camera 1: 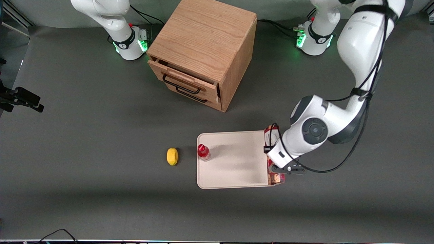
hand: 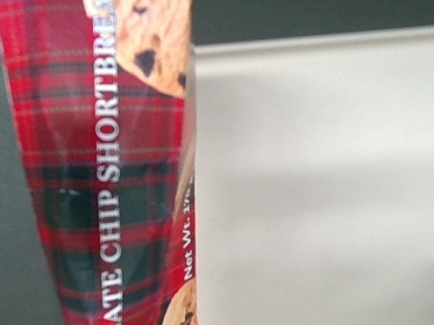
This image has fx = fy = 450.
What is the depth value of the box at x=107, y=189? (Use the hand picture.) 8.3 centimeters
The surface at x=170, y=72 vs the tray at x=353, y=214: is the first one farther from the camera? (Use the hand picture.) nope
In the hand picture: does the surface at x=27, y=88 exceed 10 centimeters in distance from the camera nope
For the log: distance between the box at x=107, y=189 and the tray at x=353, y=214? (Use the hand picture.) 25.9 centimeters
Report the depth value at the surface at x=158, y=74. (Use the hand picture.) 8.5 centimeters
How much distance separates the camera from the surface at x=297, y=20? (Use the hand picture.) 29.7 centimeters
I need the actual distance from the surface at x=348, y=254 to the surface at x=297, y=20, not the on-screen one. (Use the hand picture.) 15.8 centimeters
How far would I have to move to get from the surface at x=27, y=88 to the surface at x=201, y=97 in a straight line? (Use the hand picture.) 21.2 centimeters
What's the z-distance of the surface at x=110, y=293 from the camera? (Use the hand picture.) 8.6 centimeters
